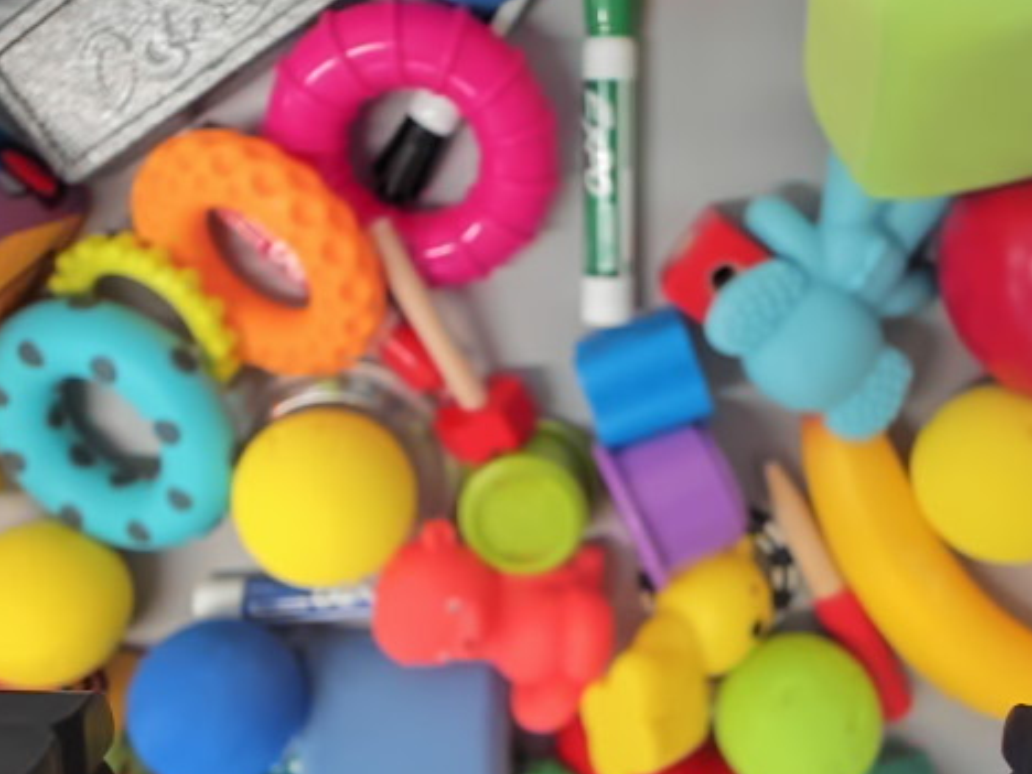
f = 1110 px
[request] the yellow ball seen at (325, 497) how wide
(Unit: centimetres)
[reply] Roughly 6 centimetres.
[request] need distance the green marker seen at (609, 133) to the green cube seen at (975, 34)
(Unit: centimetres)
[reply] Looks like 12 centimetres.
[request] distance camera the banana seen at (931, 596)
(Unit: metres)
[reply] About 0.40 metres.
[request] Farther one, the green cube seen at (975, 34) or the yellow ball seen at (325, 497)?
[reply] That would be the yellow ball.
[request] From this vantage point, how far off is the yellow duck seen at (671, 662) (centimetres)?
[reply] 39 centimetres.
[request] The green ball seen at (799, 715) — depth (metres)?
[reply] I'd estimate 0.40 metres.
